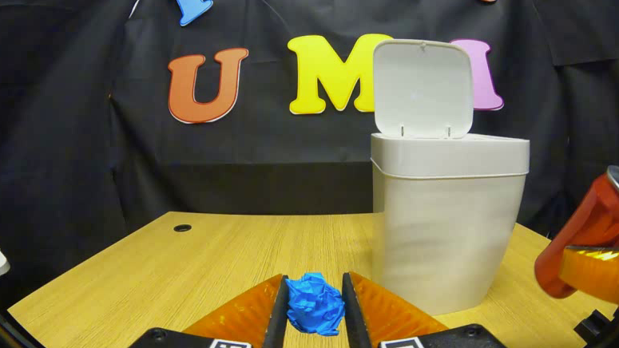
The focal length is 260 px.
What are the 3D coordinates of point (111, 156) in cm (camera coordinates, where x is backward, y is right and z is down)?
(-69.4, -69.1, -7.2)

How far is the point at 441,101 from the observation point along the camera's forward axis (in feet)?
1.238

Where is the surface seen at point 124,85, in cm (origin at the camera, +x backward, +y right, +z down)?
(-70.1, -67.5, -36.4)

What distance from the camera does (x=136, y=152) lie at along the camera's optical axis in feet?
2.441

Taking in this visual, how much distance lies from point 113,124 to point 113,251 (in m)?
0.500

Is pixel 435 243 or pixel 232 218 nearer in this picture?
pixel 435 243

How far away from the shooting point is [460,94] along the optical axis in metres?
0.367

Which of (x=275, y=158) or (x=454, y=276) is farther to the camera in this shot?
(x=275, y=158)

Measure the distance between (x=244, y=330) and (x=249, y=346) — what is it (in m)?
0.019

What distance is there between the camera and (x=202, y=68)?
2.353ft

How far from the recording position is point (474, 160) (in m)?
0.238

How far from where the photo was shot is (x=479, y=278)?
0.930ft

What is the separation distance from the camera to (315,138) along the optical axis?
0.759 m

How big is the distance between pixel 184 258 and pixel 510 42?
131.3cm

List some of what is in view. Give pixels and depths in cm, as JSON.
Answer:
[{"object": "white desktop bin", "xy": [445, 221], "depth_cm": 26.3}, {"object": "crumpled blue paper ball", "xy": [315, 304], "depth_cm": 11.6}, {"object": "light wooden desk", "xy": [169, 277], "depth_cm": 43.5}]

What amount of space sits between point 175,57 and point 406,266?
92.8 cm

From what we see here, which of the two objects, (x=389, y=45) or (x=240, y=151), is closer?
(x=389, y=45)

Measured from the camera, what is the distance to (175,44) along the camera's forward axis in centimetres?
69.6
